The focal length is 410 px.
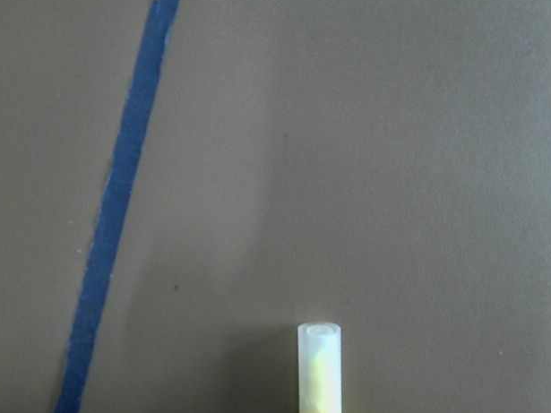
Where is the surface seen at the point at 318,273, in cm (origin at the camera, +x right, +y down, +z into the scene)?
(1.7, 2.6, 16.0)

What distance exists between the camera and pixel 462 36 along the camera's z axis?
0.155m

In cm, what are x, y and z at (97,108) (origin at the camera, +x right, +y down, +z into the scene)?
(-6.7, -3.7, 15.5)

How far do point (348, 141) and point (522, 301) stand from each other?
0.093 meters

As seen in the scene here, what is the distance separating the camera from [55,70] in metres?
0.154

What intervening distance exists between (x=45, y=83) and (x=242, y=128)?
0.075 meters

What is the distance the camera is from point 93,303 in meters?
0.159

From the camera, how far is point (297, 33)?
0.506ft

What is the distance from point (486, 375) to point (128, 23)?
19.3 cm

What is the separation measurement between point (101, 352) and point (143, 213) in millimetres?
57

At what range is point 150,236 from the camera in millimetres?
158

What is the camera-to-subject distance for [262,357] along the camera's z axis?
0.529 ft

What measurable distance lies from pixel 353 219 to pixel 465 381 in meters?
0.079

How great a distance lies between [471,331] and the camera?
6.38 inches

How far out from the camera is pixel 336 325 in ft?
0.526

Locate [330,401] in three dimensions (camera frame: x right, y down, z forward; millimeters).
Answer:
(21, 74, 155)

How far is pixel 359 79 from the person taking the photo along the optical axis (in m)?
0.155

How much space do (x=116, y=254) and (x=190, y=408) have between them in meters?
0.066
